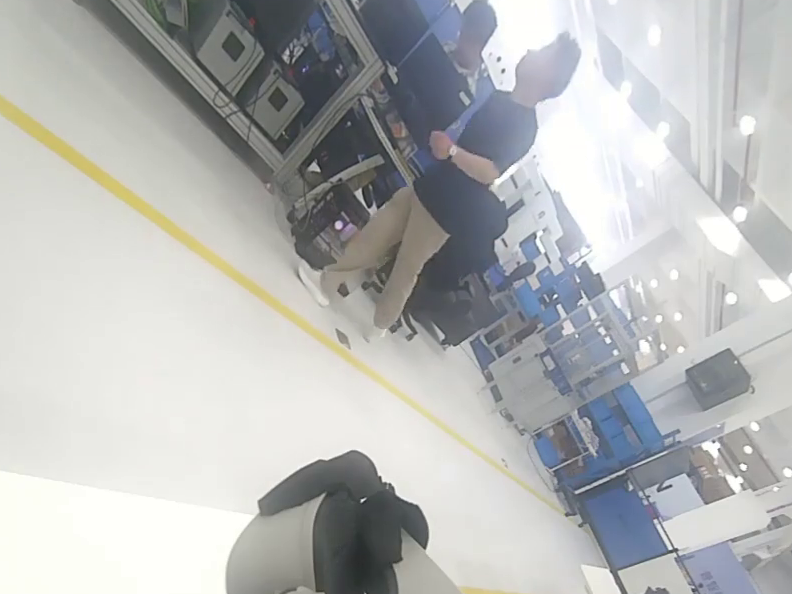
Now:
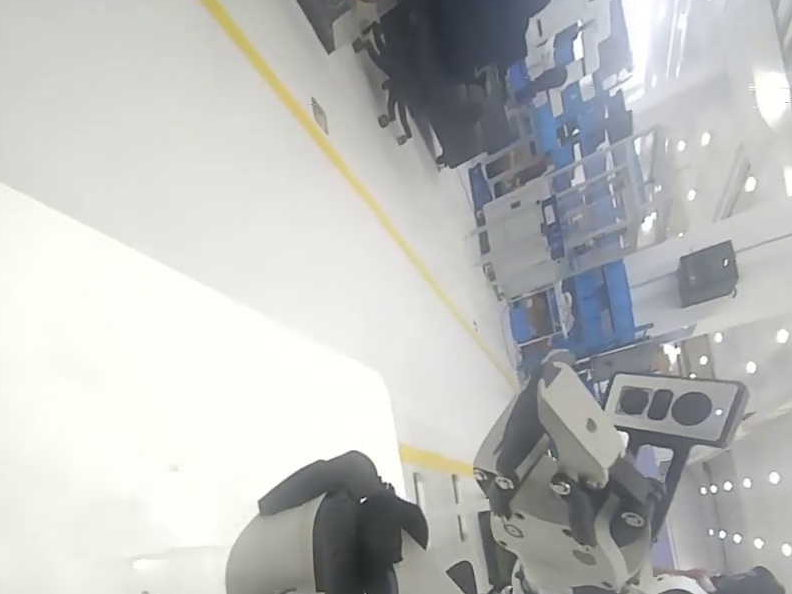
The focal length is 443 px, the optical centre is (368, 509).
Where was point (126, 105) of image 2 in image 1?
[202, 372]
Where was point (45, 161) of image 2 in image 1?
[146, 424]
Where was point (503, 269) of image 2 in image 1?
[519, 410]
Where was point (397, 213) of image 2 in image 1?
[415, 389]
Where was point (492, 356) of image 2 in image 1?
[528, 484]
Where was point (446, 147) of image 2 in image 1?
[447, 333]
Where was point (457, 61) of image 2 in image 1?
[444, 277]
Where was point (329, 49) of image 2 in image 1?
[344, 294]
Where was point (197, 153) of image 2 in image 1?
[253, 389]
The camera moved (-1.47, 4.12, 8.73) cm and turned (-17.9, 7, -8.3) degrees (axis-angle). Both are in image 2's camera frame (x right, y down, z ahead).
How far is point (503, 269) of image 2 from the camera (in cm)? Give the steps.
Match in image 1: (519, 410)
Lens distortion: small
With the camera's turn undone = (519, 410) rotated by (17.9, -7, 8.3) degrees = (499, 278)
Parallax in y = 278 - 269 = 9 px, too small to triangulate
Depth ~ 516.6 cm
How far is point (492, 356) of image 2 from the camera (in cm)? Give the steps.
Match in image 1: (528, 484)
Lens distortion: small
With the camera's turn undone = (528, 484) rotated by (17.9, -7, 8.3) degrees = (489, 363)
Parallax in y = 363 - 356 = 7 px, too small to triangulate
Depth ~ 470.2 cm
